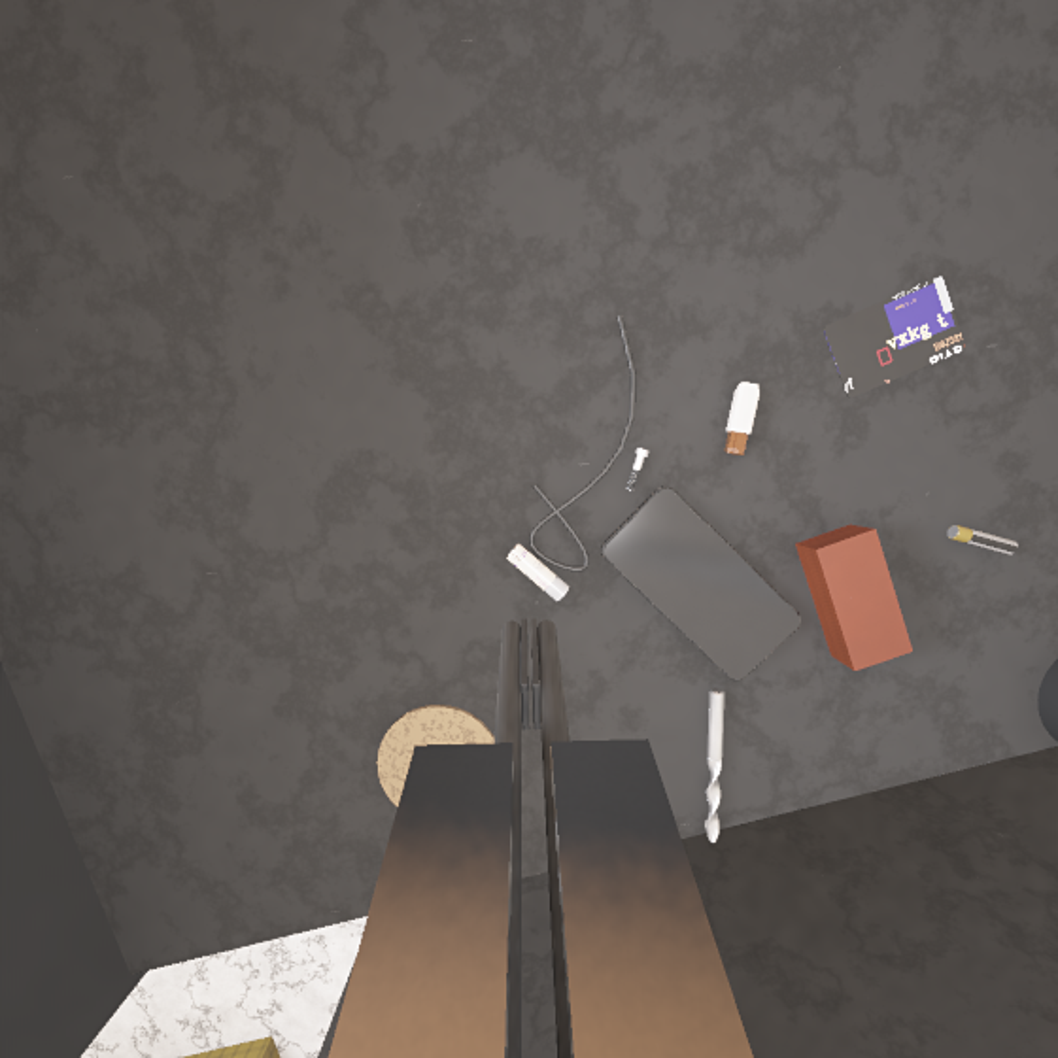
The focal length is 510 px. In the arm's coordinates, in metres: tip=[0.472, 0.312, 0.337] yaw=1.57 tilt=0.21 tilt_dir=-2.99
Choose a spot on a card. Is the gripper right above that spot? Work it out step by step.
Card: at (894, 337)
Spot straight below the gripper: (537, 525)
Error right in the image ≈ 0.253 m
Error up in the image ≈ 0.127 m
Image right, in the arm's axes = (cos(yaw), sin(yaw)) = (cos(1.57), sin(1.57)) = (0.001, 1.000)
Image up, in the arm's axes = (-sin(yaw), cos(yaw)) = (-1.000, 0.001)
Move = error right · image right + error up · image up = 0.253 · (0.001, 1.000) + 0.127 · (-1.000, 0.001) = (-0.127, 0.253) m
New position = tip + move = (0.472, 0.312) + (-0.127, 0.253) = (0.345, 0.565) m
Length of the move = √((-0.127)² + 0.253²) = 0.283 m
Lined up (within 0.02 m)? 0.283 ≥ 0.02, so no
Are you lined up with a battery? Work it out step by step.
Battery: at (537, 573)
Spot straight below the gripper: (537, 525)
Error right in the image ≈ -0.001 m
Error up in the image ≈ -0.034 m
Image right, in the arm's axes = (cos(yaw), sin(yaw)) = (cos(1.57), sin(1.57)) = (0.001, 1.000)
Image up, in the arm's axes = (-sin(yaw), cos(yaw)) = (-1.000, 0.001)
Move = error right · image right + error up · image up = -0.001 · (0.001, 1.000) + (-0.034) · (-1.000, 0.001) = (0.034, -0.001) m
New position = tip + move = (0.472, 0.312) + (0.034, -0.001) = (0.506, 0.311) m
Length of the move = √(0.034² + (-0.001)²) = 0.034 m
Lined up (within 0.02 m)? 0.034 ≥ 0.02, so no
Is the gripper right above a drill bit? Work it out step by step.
Drill bit: at (715, 758)
Spot straight below the gripper: (537, 525)
Error right in the image ≈ 0.130 m
Error up in the image ≈ -0.180 m
Image right, in the arm's axes = (cos(yaw), sin(yaw)) = (cos(1.57), sin(1.57)) = (0.001, 1.000)
Image up, in the arm's axes = (-sin(yaw), cos(yaw)) = (-1.000, 0.001)
Move = error right · image right + error up · image up = 0.130 · (0.001, 1.000) + (-0.180) · (-1.000, 0.001) = (0.180, 0.130) m
New position = tip + move = (0.472, 0.312) + (0.180, 0.130) = (0.652, 0.442) m
Length of the move = √(0.180² + 0.130²) = 0.222 m
Lined up (within 0.02 m)? 0.222 ≥ 0.02, so no
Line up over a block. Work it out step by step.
Block: at (854, 596)
Spot straight below the gripper: (537, 525)
Error right in the image ≈ 0.217 m
Error up in the image ≈ -0.051 m
Image right, in the arm's axes = (cos(yaw), sin(yaw)) = (cos(1.57), sin(1.57)) = (0.001, 1.000)
Image up, in the arm's axes = (-sin(yaw), cos(yaw)) = (-1.000, 0.001)
Move = error right · image right + error up · image up = 0.217 · (0.001, 1.000) + (-0.051) · (-1.000, 0.001) = (0.051, 0.217) m
New position = tip + move = (0.472, 0.312) + (0.051, 0.217) = (0.523, 0.529) m
Length of the move = √(0.051² + 0.217²) = 0.223 m
Lined up to begin with (within 0.02 m)? 0.223 ≥ 0.02, so no
